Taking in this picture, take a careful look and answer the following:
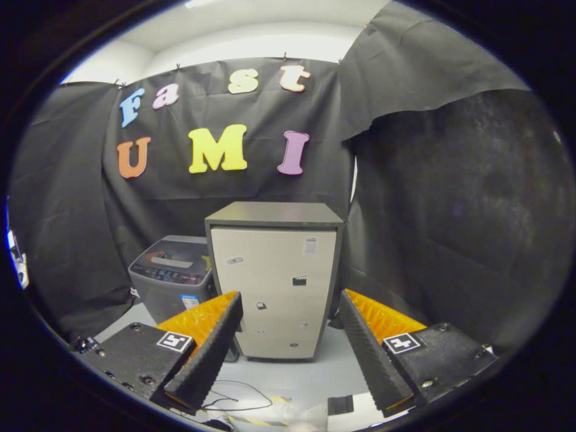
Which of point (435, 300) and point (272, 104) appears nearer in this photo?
point (435, 300)

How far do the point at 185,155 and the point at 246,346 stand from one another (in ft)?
3.971

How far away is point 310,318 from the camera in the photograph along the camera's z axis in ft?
1.972

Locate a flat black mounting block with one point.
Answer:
(132,360)

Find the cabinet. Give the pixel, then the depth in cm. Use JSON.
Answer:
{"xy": [276, 281], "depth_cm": 55.3}

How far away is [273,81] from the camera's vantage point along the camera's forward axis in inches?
36.45

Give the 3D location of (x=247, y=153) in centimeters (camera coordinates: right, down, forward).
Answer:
(-23.4, -40.8, 104.2)

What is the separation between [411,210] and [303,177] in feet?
2.244

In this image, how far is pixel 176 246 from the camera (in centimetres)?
75.7

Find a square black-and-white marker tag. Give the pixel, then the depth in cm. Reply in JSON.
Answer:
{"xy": [174, 342], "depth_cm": 6.0}

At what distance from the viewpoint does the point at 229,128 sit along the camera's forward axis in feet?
3.241

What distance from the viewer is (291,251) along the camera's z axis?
529mm

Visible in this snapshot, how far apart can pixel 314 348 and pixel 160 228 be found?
4.012 feet

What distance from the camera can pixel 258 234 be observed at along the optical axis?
51.2cm

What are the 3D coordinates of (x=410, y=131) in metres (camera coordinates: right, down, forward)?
(0.395, -0.320, 0.479)

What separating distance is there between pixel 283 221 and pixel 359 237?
2.152 ft

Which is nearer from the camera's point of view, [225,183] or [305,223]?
[305,223]

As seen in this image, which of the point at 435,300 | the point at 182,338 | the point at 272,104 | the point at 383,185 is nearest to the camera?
the point at 182,338

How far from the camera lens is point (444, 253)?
0.406 m

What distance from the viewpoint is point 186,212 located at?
1096 millimetres
